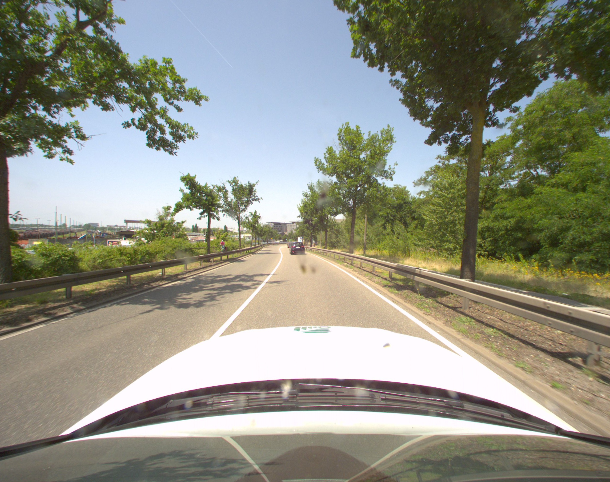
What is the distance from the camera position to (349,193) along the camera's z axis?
16.7m

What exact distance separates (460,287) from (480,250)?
775 inches

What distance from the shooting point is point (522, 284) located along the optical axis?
7.36 meters

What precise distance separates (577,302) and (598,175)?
36.2ft

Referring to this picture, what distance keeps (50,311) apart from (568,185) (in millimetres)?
20614

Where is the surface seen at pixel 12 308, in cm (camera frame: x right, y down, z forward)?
(-644, 147, 495)

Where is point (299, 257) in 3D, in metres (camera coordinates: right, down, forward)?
(-1.00, 1.76, 23.03)

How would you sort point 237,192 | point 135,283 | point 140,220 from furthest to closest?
1. point 237,192
2. point 140,220
3. point 135,283

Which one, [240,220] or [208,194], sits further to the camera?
[240,220]

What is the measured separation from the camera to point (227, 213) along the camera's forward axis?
27598mm

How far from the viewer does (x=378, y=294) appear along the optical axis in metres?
6.47

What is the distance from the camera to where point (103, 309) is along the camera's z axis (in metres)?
5.41

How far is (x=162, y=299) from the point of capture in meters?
6.26

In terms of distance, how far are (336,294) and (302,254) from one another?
2323cm

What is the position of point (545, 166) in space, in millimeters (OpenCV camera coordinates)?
(16185, -4922, 15665)

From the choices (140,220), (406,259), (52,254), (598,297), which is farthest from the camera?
(140,220)

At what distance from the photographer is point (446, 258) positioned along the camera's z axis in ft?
54.7

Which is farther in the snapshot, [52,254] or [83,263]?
[83,263]

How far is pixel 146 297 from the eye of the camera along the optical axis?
21.7 feet

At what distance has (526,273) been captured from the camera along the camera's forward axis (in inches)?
358

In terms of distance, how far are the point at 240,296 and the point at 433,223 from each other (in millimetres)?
16458

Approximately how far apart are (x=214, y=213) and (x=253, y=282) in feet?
35.1
